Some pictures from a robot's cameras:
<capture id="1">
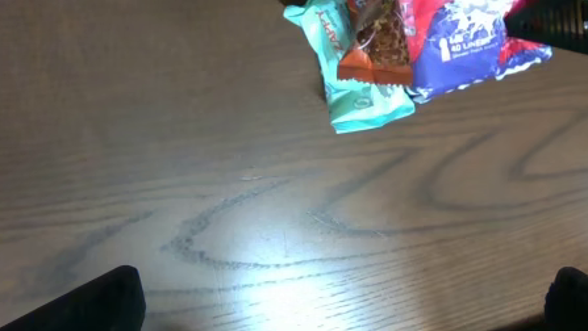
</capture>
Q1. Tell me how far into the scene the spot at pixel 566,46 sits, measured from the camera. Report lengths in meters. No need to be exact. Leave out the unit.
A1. 0.28

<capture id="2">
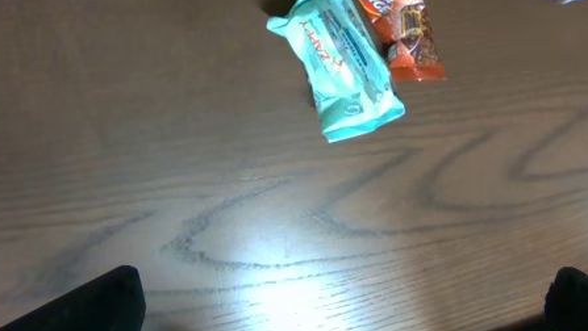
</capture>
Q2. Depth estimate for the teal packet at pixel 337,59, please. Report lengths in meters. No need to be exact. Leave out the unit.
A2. 0.30

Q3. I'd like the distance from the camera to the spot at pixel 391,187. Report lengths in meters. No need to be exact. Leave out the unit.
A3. 0.37

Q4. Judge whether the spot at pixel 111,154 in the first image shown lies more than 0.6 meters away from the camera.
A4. no

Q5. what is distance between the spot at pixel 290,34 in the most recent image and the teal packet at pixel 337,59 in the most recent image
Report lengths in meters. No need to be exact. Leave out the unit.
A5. 0.04

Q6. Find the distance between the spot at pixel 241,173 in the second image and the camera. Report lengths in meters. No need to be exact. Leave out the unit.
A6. 0.35

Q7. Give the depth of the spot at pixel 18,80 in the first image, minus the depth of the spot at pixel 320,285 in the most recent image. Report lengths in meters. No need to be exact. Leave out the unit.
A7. -0.06

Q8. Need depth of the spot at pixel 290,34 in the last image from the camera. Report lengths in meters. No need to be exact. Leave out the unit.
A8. 0.30

